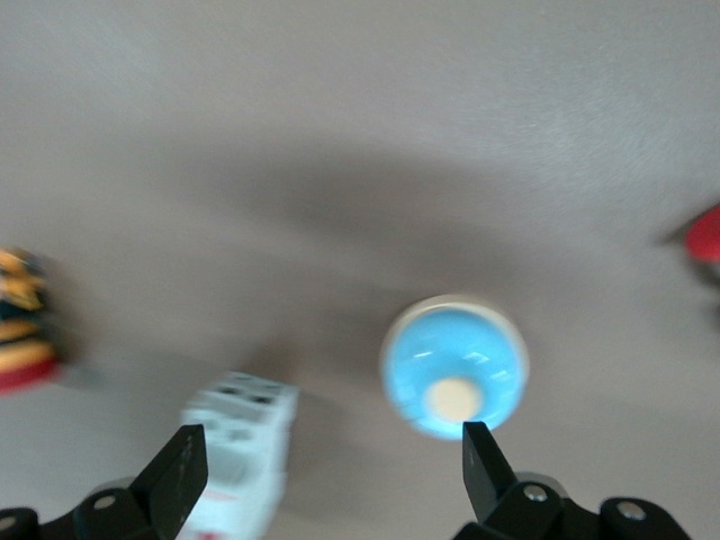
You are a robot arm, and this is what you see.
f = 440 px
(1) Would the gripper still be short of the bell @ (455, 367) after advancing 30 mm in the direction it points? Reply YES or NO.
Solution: NO.
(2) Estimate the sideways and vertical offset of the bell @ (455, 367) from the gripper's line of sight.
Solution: Right 48 mm and up 19 mm.
